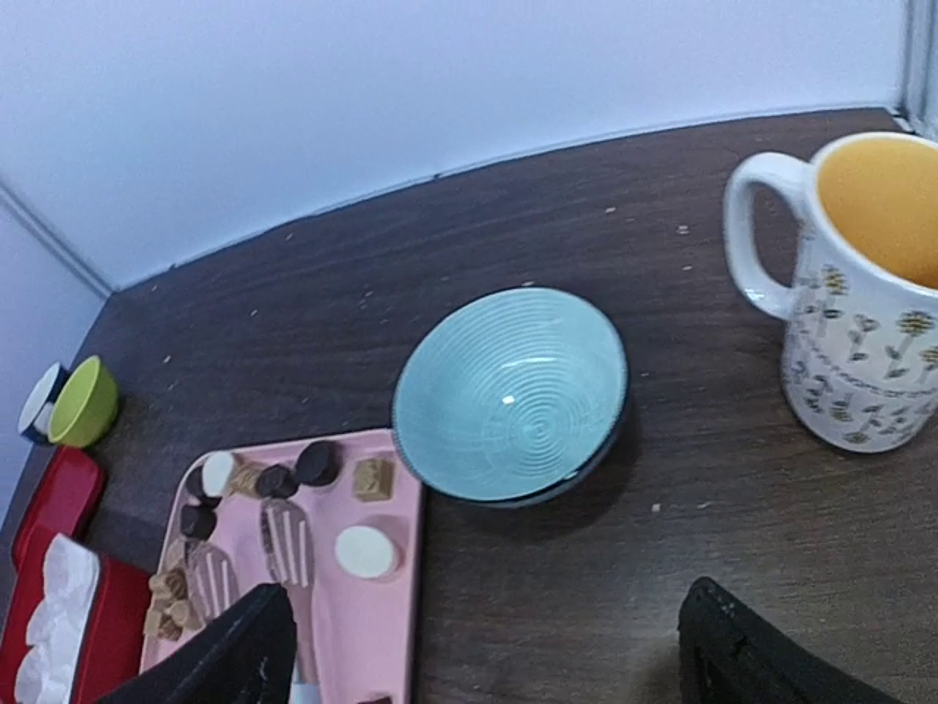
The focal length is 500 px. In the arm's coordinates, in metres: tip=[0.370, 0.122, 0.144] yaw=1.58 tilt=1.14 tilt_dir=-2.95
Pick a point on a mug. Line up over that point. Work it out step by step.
Mug: at (858, 307)
Where the gripper would land: (600, 651)
Gap right in the image ≈ 0.119 m
Gap up in the image ≈ 0.075 m
Image right, in the arm's axes = (cos(yaw), sin(yaw)) = (cos(1.58), sin(1.58)) = (-0.009, 1.000)
Image up, in the arm's axes = (-sin(yaw), cos(yaw)) = (-1.000, -0.009)
Move = gap right · image right + gap up · image up = 0.119 · (-0.009, 1.000) + 0.075 · (-1.000, -0.009) = (-0.076, 0.118) m
Target = tip + move = (0.370, 0.122) + (-0.076, 0.118) = (0.294, 0.240) m
Distance to move = √((-0.076)² + 0.118²) = 0.140 m
Lined up already (within 0.02 m)? 0.140 ≥ 0.02, so no
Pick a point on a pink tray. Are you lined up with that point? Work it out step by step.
Pink tray: at (362, 619)
Where the gripper would land: (600, 651)
Gap right in the image ≈ -0.123 m
Gap up in the image ≈ 0.022 m
Image right, in the arm's axes = (cos(yaw), sin(yaw)) = (cos(1.58), sin(1.58)) = (-0.009, 1.000)
Image up, in the arm's axes = (-sin(yaw), cos(yaw)) = (-1.000, -0.009)
Move = gap right · image right + gap up · image up = -0.123 · (-0.009, 1.000) + 0.022 · (-1.000, -0.009) = (-0.021, -0.123) m
Target = tip + move = (0.370, 0.122) + (-0.021, -0.123) = (0.349, -0.001) m
Distance to move = √((-0.021)² + (-0.123)²) = 0.125 m
Lined up (within 0.02 m)? 0.125 ≥ 0.02, so no
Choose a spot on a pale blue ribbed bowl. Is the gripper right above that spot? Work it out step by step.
Pale blue ribbed bowl: at (509, 396)
Where the gripper would land: (600, 651)
Gap right in the image ≈ -0.029 m
Gap up in the image ≈ 0.131 m
Image right, in the arm's axes = (cos(yaw), sin(yaw)) = (cos(1.58), sin(1.58)) = (-0.009, 1.000)
Image up, in the arm's axes = (-sin(yaw), cos(yaw)) = (-1.000, -0.009)
Move = gap right · image right + gap up · image up = -0.029 · (-0.009, 1.000) + 0.131 · (-1.000, -0.009) = (-0.131, -0.030) m
Target = tip + move = (0.370, 0.122) + (-0.131, -0.030) = (0.239, 0.092) m
Distance to move = √((-0.131)² + (-0.030)²) = 0.134 m
Lined up (within 0.02 m)? 0.134 ≥ 0.02, so no
